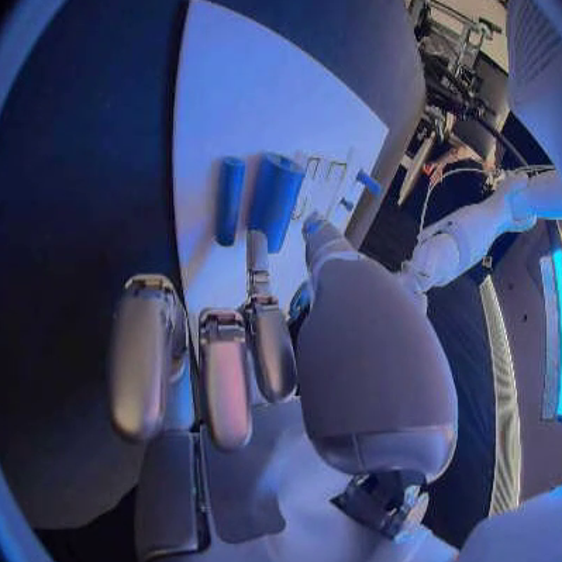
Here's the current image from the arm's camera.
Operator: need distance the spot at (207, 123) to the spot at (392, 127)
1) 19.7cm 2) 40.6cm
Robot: 2
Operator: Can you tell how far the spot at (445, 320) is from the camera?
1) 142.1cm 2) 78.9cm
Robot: 1
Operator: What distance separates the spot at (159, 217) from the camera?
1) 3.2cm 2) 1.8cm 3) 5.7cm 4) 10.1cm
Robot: 4
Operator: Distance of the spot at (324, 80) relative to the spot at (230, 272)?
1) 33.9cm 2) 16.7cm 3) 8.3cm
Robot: 2
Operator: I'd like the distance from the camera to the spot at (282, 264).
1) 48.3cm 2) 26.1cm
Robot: 2
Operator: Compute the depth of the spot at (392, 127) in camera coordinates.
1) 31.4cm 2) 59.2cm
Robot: 1
